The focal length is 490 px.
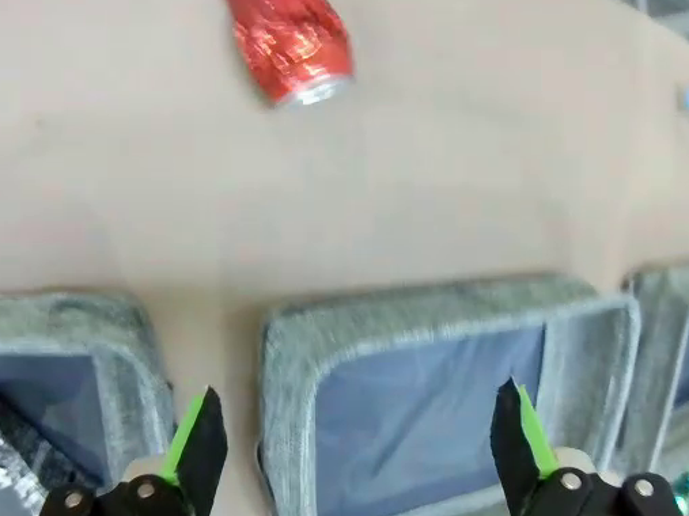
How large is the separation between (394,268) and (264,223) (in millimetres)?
98

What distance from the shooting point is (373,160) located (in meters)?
0.326

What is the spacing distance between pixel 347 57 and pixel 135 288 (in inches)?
7.31

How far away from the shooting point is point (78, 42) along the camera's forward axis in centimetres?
24.4

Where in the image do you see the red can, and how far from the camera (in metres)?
(283, 21), 0.251 metres

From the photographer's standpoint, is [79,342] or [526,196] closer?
[79,342]

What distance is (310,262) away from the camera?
0.320 metres

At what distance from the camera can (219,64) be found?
10.99 inches

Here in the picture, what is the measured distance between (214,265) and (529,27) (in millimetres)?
316

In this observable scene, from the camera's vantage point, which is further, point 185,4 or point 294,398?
point 185,4

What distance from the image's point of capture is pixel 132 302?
10.96 inches

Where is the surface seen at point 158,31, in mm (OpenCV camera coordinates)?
(-111, -138, 262)

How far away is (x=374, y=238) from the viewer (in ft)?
1.097

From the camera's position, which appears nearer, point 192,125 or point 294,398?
point 294,398

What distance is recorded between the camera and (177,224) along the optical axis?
28.4 cm

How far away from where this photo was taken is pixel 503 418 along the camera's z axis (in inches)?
5.12

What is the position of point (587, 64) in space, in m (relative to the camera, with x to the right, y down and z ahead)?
(0.226, -0.180, 0.394)

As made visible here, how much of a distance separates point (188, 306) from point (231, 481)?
0.132 metres
